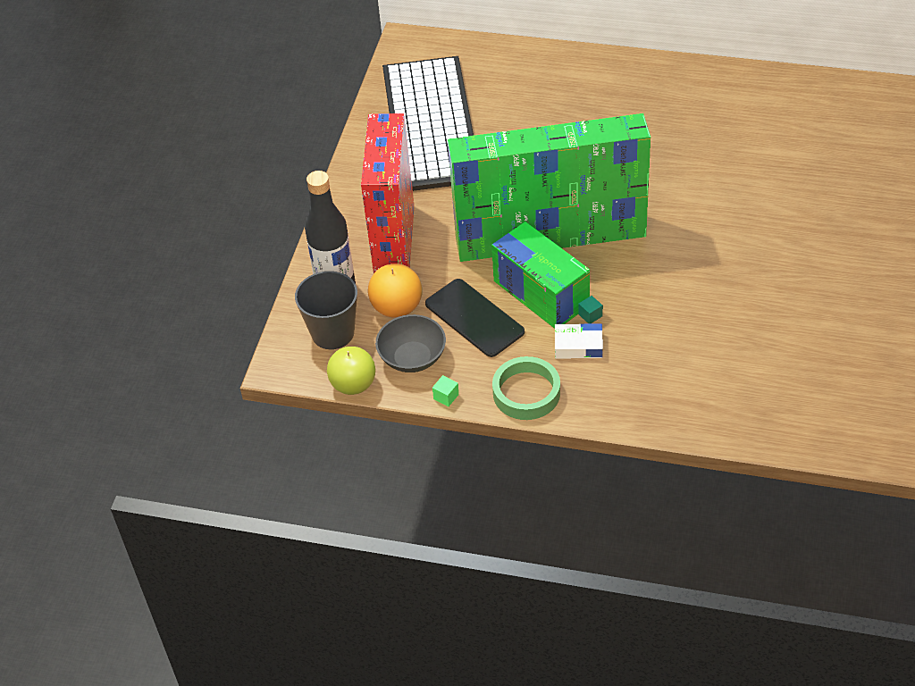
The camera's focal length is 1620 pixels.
Query: What's the camera's distance to the box located at (x=540, y=274)?
A. 4 ft
B. 8 ft
Result: B
Query: What depth does the camera see the phone located at (x=474, y=317) at?
A. 2 ft
B. 16 ft
C. 4 ft
D. 8 ft
Result: D
Query: Is point (x=363, y=110) nearer than 5.8 ft to the camera or not?
A. Yes
B. No
Result: B
Query: Tell me which of point (x=364, y=424) and the block located at (x=445, y=390) sits nearer to the lens.
A. point (x=364, y=424)
B. the block located at (x=445, y=390)
Result: B
Query: Which one is farther, camera-wise: point (x=680, y=586) or point (x=831, y=241)?
A. point (x=680, y=586)
B. point (x=831, y=241)
Result: A
Query: I want to know how far point (x=482, y=311) is from the camera.
A. 8 ft
B. 5 ft
Result: A
